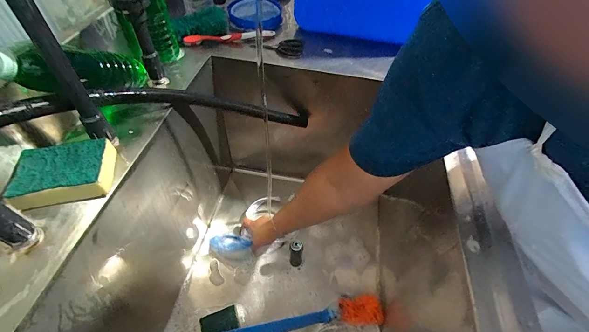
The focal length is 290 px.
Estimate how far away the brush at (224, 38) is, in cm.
59.0
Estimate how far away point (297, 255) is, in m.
0.618
